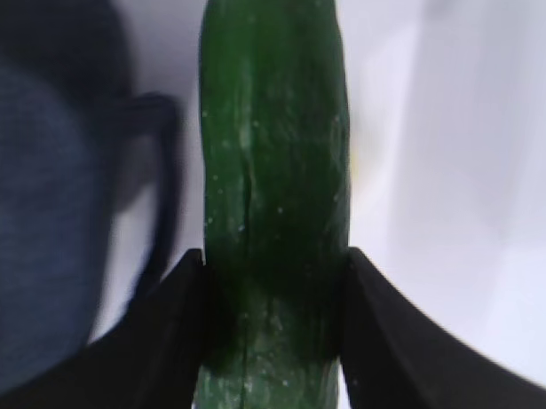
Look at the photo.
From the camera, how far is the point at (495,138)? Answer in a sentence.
I'd estimate 7.2 in.

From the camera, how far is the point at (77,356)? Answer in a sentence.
I'd estimate 2.9 in.

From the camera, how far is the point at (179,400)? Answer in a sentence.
I'd estimate 3.4 in.

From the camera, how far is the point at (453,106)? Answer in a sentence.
I'd estimate 7.3 in.

